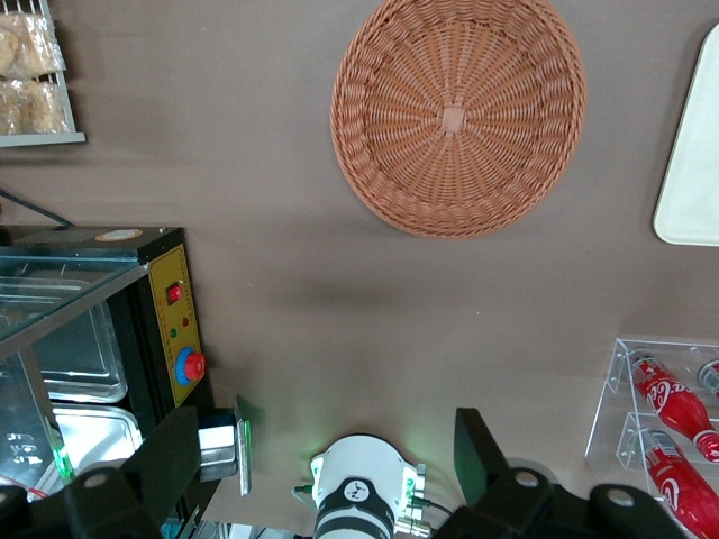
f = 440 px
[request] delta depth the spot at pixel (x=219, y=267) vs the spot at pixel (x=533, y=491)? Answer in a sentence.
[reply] The extra depth of the spot at pixel (x=219, y=267) over the spot at pixel (x=533, y=491) is 0.574 metres.
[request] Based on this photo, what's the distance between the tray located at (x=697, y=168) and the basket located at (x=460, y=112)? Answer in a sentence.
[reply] The actual distance between the tray located at (x=697, y=168) and the basket located at (x=460, y=112) is close to 0.304 metres.
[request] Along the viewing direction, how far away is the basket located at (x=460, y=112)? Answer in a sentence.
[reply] Judging by eye, the basket located at (x=460, y=112) is 0.543 metres from the camera.
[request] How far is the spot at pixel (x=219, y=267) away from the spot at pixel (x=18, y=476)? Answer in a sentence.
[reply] From the spot at pixel (x=219, y=267) to the spot at pixel (x=18, y=476) it is 0.341 metres.
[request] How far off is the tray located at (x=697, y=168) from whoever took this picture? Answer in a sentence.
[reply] Relative to the camera, the tray located at (x=697, y=168) sits at a depth of 0.540 metres.
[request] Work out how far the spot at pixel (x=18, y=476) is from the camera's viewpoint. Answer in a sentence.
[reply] Seen from the camera, the spot at pixel (x=18, y=476) lies at a depth of 0.449 metres.
